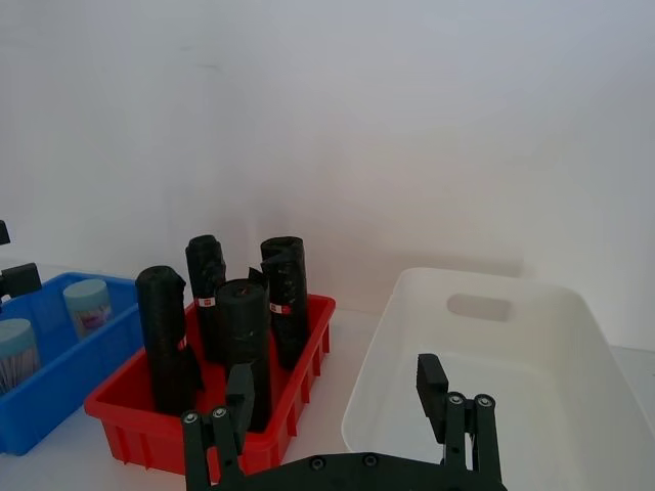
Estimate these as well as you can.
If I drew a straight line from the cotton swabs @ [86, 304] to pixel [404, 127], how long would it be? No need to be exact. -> Approx. 0.46 metres
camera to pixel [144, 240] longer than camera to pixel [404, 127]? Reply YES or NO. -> YES
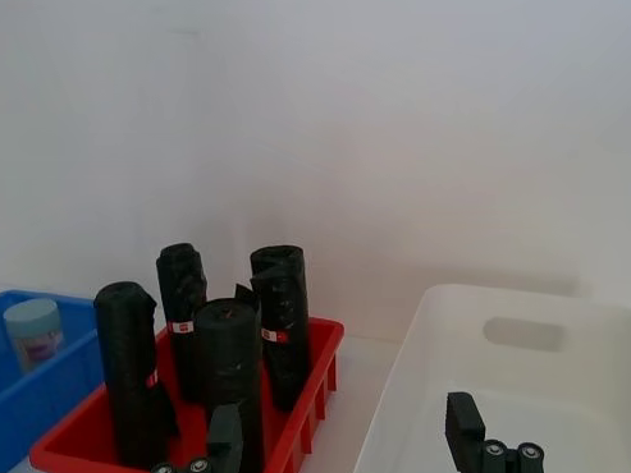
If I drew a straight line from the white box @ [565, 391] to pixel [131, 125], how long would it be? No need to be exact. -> Approx. 0.57 metres
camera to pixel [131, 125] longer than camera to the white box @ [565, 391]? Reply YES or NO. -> YES
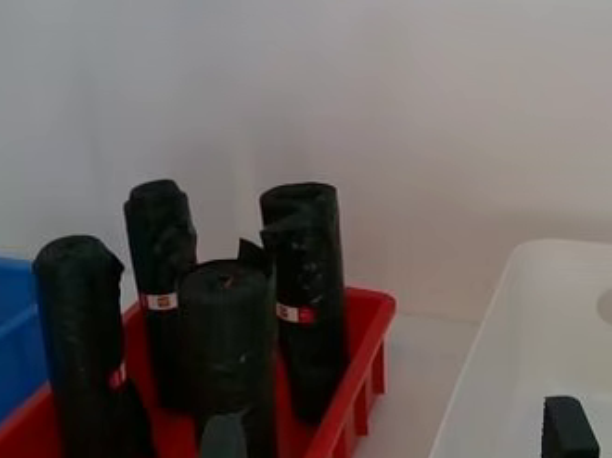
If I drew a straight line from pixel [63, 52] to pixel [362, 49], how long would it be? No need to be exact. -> Approx. 0.27 metres
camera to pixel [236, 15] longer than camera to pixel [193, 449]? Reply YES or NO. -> YES
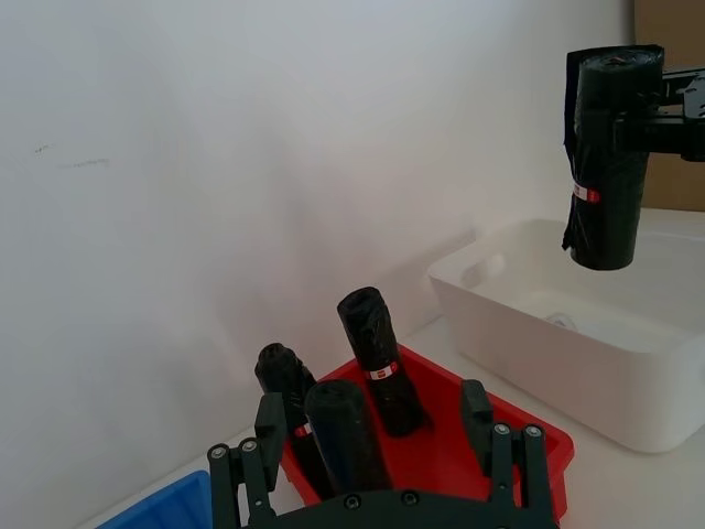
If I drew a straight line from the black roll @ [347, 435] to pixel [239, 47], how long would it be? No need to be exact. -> Approx. 0.40 metres
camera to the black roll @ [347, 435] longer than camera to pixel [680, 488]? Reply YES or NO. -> NO
